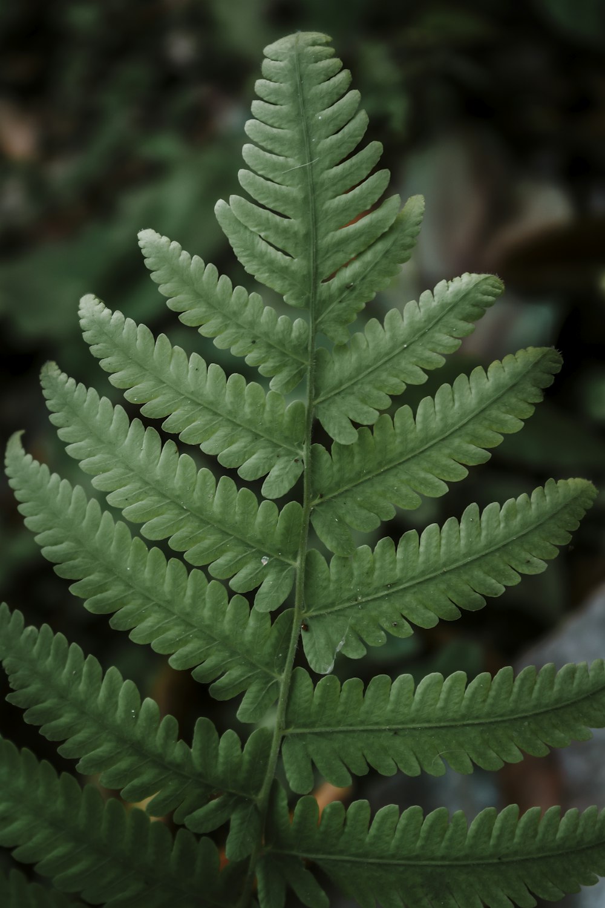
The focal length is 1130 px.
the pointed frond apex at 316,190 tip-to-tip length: 6.8 centimeters
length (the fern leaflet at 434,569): 7.2 centimeters
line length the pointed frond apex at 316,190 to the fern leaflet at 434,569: 8.7 centimeters
